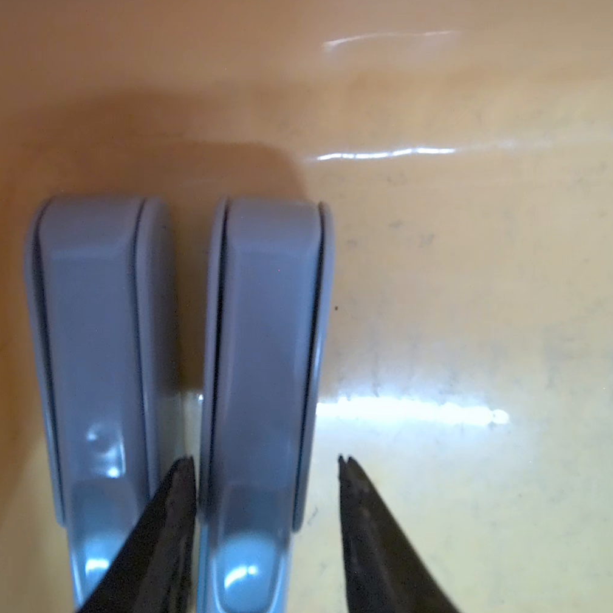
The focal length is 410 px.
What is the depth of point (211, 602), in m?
0.102
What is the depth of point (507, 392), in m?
0.129
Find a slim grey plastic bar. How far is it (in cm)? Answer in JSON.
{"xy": [270, 261], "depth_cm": 8.8}
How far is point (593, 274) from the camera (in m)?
0.121
